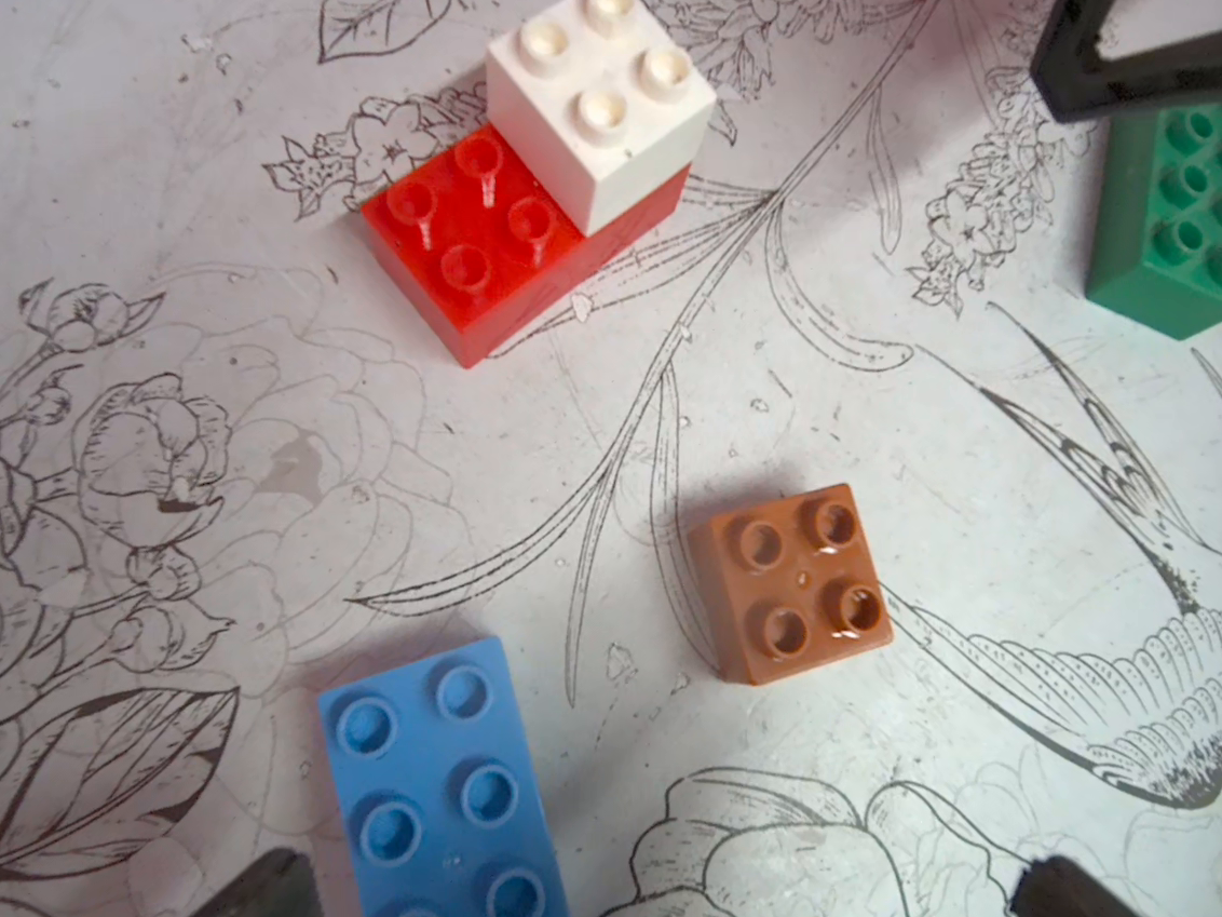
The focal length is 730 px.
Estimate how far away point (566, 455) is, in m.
0.16
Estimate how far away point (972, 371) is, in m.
0.19
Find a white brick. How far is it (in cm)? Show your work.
Location: (601, 103)
Endpoints: (521, 158), (669, 39)
Span in the image = √((669 − 521)² + (158 − 39)²) = 190 px
Actual span ≈ 3.6 cm
Depth = focal length × actual span ÷ span in the image = 730 × 3.6 ÷ 190 = 13.8 cm
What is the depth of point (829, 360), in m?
0.18
